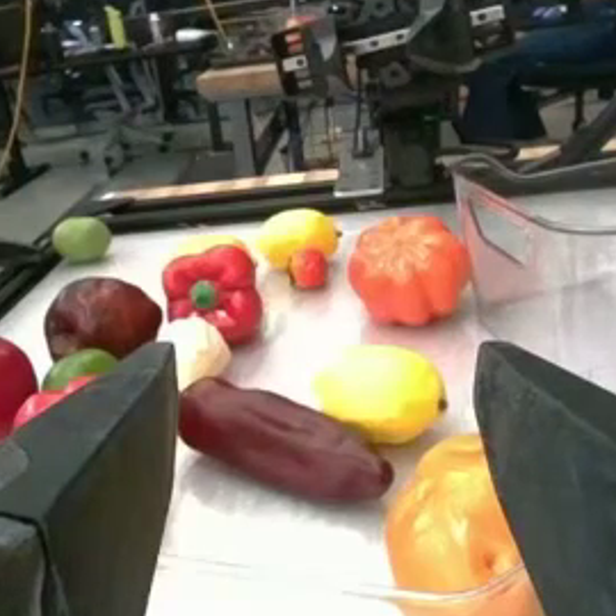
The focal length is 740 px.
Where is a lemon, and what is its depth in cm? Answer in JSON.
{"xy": [379, 391], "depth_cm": 38.4}
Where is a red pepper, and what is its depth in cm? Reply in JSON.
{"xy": [213, 293], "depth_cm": 49.3}
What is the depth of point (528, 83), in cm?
250.9
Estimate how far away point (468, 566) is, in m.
0.268
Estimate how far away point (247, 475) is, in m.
0.396
